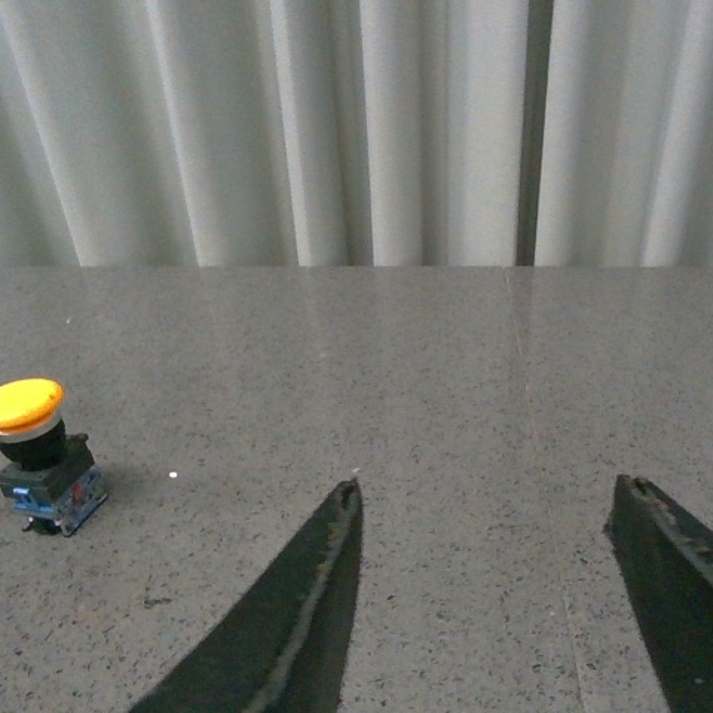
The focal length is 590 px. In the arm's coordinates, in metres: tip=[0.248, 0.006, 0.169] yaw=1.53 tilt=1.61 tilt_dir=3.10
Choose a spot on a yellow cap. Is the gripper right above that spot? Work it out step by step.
Yellow cap: pixel (18, 407)
Spot straight below the gripper: below the image
Error right in the image ≈ -0.198 m
Error up in the image ≈ 0.155 m
Image right, in the arm's axes = (cos(yaw), sin(yaw)) = (cos(1.53), sin(1.53)) = (0.041, 0.999)
Image up, in the arm's axes = (-sin(yaw), cos(yaw)) = (-0.999, 0.041)
Move = error right × image right + error up × image up = -0.198 × (0.041, 0.999) + 0.155 × (-0.999, 0.041) = (-0.163, -0.191) m
New position = tip + move = (0.248, 0.006) + (-0.163, -0.191) = (0.085, -0.185) m
Distance to move = √((-0.163)² + (-0.191)²) = 0.251 m
Lined up (within 0.02 m)? 0.251 ≥ 0.02, so no
